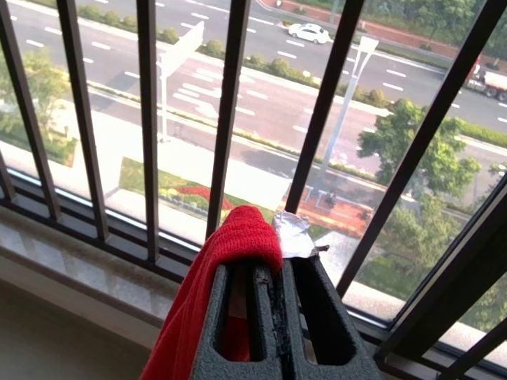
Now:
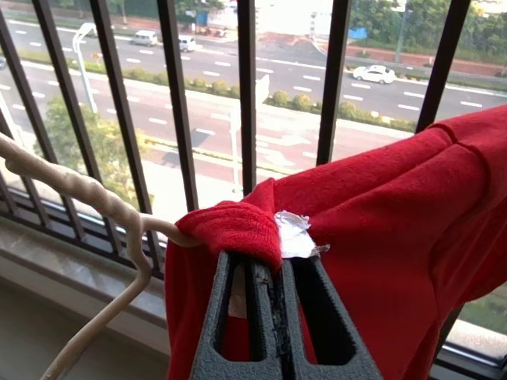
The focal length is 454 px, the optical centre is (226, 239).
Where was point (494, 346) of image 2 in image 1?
[385, 308]
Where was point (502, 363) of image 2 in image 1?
[390, 325]
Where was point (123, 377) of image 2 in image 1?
[18, 333]
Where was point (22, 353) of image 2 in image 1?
out of view
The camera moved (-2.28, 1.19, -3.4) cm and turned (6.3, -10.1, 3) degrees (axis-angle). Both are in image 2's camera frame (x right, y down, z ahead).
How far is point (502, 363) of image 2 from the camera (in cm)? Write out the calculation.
In image 1: (390, 325)
Lens distortion: small
Without the rotation = (390, 325) rotated by (-6.3, 10.1, -3) degrees = (500, 376)
Shift in y = 376 - 363 = 13 px
Pixels from centre = 376 - 239 = 137 px
Depth = (focal length · move down - pixels from centre · move ahead) / shift = (454 · 1.19 - 137 · (-3.4)) / 13 = (540.26 - (-465.8)) / 13 = 1006.06 / 13 = 77.4 cm
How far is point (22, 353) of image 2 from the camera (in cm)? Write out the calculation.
In image 1: out of view, so can't triangulate
Depth ≈ 108.3 cm
